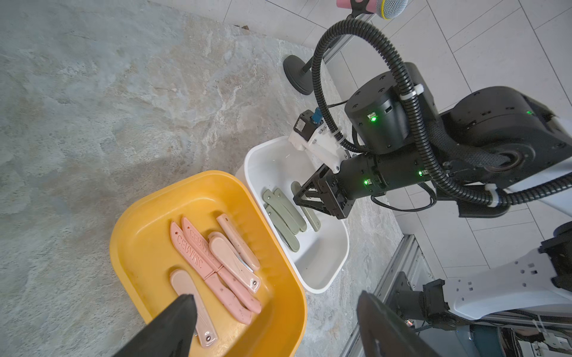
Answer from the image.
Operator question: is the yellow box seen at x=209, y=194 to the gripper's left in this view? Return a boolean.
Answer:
True
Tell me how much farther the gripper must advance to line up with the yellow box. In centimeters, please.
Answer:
19.7cm.
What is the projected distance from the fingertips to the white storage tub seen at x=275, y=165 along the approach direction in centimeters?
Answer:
32.2cm.
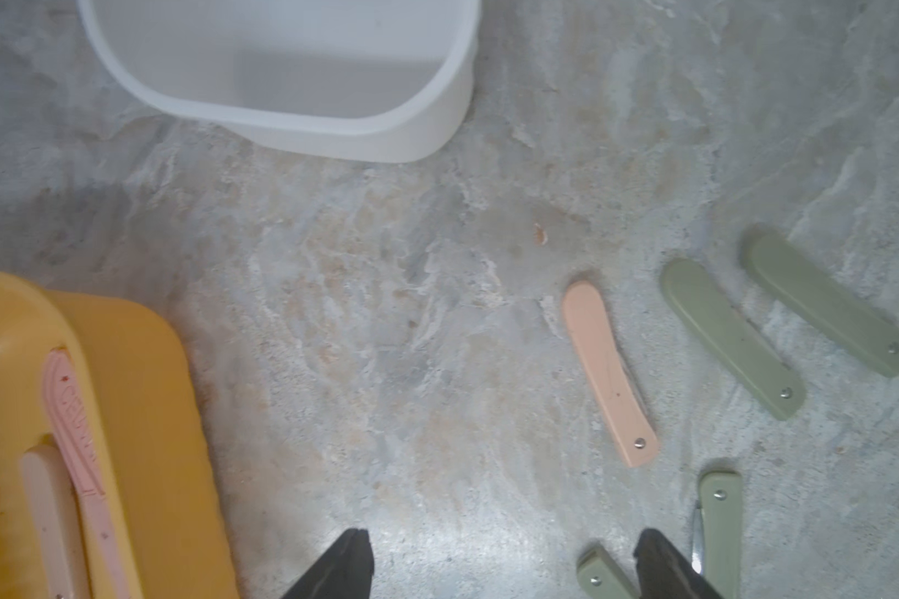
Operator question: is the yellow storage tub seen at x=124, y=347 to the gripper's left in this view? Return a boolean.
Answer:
True
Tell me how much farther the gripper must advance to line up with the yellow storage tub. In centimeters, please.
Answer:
9.8cm.
